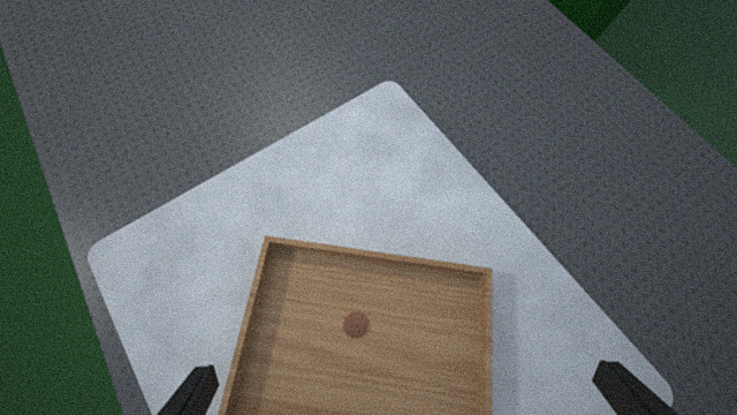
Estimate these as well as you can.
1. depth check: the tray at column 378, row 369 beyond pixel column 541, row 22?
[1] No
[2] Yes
1
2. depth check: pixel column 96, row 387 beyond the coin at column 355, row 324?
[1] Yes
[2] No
1
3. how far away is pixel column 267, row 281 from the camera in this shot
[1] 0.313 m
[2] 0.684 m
1
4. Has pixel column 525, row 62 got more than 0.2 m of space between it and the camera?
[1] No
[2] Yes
2
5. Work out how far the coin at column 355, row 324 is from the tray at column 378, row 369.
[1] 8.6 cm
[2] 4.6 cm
2
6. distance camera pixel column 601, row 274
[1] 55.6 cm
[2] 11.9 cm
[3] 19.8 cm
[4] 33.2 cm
4
